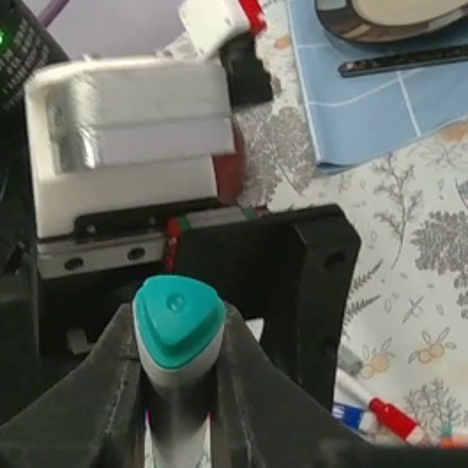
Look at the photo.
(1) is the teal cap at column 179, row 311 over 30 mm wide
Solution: nope
